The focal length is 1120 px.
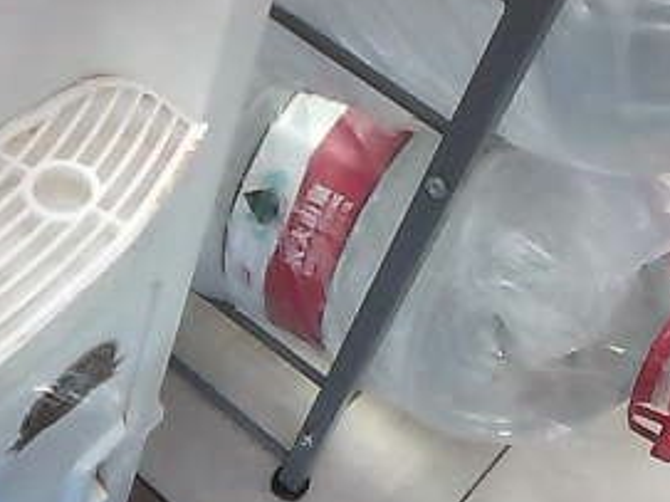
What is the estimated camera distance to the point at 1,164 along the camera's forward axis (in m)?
0.364

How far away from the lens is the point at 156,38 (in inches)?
14.71

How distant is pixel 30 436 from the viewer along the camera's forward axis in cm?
48.1

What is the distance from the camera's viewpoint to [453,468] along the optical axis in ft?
3.376

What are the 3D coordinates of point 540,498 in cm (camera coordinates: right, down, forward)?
(18.8, 22.7, 102.1)

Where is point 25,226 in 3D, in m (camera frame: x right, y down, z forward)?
(-0.096, -0.008, 0.355)

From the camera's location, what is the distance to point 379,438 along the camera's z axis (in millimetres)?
1027

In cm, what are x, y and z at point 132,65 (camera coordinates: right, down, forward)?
(-6.9, -6.3, 38.8)

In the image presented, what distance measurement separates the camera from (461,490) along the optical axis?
1.017 m

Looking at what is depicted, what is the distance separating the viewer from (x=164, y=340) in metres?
0.548

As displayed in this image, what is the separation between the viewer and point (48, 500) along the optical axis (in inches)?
22.31

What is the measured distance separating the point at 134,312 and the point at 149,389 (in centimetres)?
11.9

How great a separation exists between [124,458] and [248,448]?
1.172 ft

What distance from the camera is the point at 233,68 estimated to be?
0.395 meters
